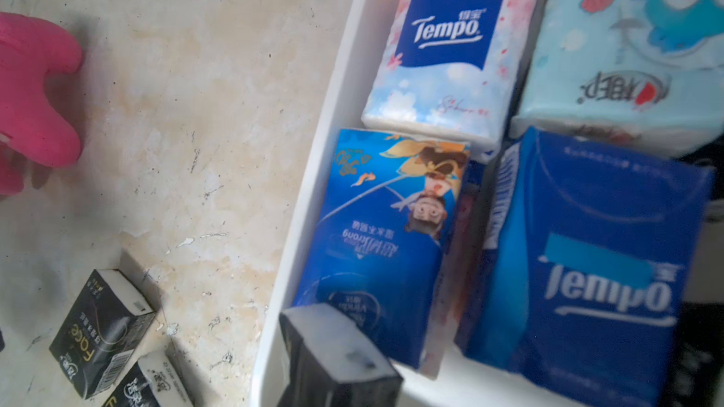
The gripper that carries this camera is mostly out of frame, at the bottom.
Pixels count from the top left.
To be level with the black packet at 108,319, the gripper must still advance 0.08 metres.
To be level with the blue packet at 592,231, the gripper must still advance 0.02 metres.
In the plane at right angles to the fingers, the tool must move to align with the blue packet at 592,231 by 0.08 metres right and 0.05 metres up.
From the hand's current position, the black packet at 108,319 is to the left.
